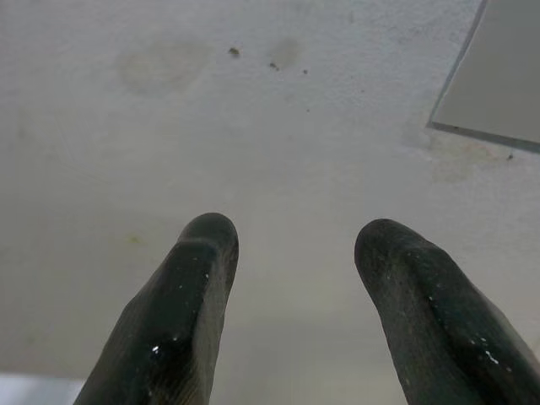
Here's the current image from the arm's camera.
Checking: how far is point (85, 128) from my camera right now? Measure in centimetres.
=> 32.2 centimetres.
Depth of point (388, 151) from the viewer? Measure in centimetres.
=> 33.3 centimetres.
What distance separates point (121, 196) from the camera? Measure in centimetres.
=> 35.9 centimetres.
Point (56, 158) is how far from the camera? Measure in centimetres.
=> 33.7 centimetres.
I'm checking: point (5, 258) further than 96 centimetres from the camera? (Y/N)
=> N.
